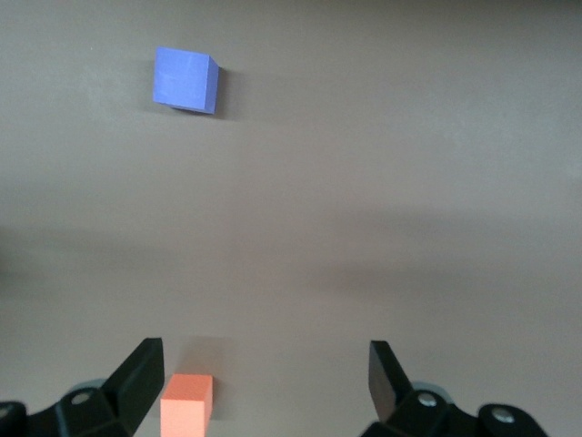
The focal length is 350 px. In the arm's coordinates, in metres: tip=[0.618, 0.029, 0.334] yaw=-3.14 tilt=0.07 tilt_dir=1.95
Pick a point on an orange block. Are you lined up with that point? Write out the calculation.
Orange block: at (186, 401)
Going straight down, the gripper lands at: (276, 218)
Offset right in the picture ≈ -0.129 m
Offset up in the picture ≈ -0.248 m
Picture right, in the arm's axes = (cos(yaw), sin(yaw)) = (cos(-3.14), sin(-3.14)) = (-1.000, -0.002)
Picture up, in the arm's axes = (-sin(yaw), cos(yaw)) = (0.002, -1.000)
Move = offset right · picture right + offset up · picture up = -0.129 · (-1.000, -0.002) + (-0.248) · (0.002, -1.000) = (0.129, 0.248) m
Goal = tip + move = (0.618, 0.029) + (0.129, 0.248) = (0.747, 0.277) m
Length of the move = √(0.129² + 0.248²) = 0.280 m
Lined up (within 0.02 m)? 0.280 ≥ 0.02, so no
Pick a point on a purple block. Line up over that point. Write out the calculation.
Purple block: at (186, 79)
Going straight down, the gripper lands at: (276, 218)
Offset right in the picture ≈ -0.098 m
Offset up in the picture ≈ 0.174 m
Picture right, in the arm's axes = (cos(yaw), sin(yaw)) = (cos(-3.14), sin(-3.14)) = (-1.000, -0.002)
Picture up, in the arm's axes = (-sin(yaw), cos(yaw)) = (0.002, -1.000)
Move = offset right · picture right + offset up · picture up = -0.098 · (-1.000, -0.002) + 0.174 · (0.002, -1.000) = (0.098, -0.174) m
Goal = tip + move = (0.618, 0.029) + (0.098, -0.174) = (0.716, -0.145) m
Length of the move = √(0.098² + (-0.174)²) = 0.200 m
Lined up before the move (within 0.02 m)? 0.200 ≥ 0.02, so no
